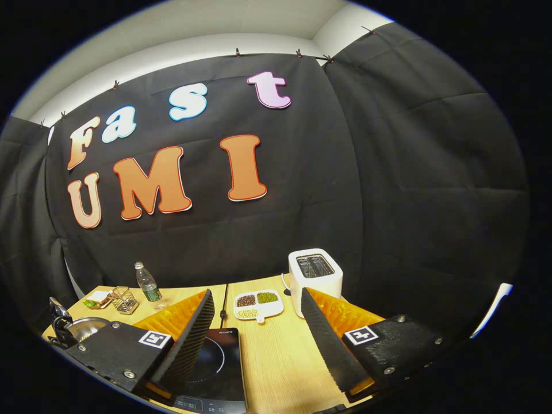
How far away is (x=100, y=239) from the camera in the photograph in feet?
1.956

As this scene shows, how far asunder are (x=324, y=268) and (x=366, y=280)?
61.3 centimetres

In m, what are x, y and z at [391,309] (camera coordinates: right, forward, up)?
(0.625, 0.666, -0.585)

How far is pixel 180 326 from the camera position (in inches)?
2.96

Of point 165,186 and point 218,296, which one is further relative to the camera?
point 165,186

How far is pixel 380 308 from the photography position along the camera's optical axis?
731 millimetres

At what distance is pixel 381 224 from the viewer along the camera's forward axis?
787mm

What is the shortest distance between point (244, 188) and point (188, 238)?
349 millimetres

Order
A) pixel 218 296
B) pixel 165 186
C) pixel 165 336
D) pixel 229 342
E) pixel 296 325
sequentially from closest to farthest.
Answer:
pixel 165 336 → pixel 229 342 → pixel 296 325 → pixel 218 296 → pixel 165 186

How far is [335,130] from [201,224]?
835mm

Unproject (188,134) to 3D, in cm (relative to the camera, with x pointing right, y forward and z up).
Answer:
(-37.7, 69.0, 37.1)

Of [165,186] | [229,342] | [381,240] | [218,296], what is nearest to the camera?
[229,342]

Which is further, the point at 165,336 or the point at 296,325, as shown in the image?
the point at 296,325

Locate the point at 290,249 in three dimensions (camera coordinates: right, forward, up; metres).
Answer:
(0.070, 0.829, -0.220)

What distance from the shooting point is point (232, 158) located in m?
0.745

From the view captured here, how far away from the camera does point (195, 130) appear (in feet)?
2.287

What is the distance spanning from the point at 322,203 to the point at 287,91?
2.229 ft

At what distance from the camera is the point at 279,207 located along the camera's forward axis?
805 mm

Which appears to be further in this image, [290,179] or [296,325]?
[290,179]

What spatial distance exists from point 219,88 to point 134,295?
1.213m

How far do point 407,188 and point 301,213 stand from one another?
0.517 m

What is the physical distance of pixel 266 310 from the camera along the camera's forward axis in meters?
0.480

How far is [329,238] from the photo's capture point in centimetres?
86.8
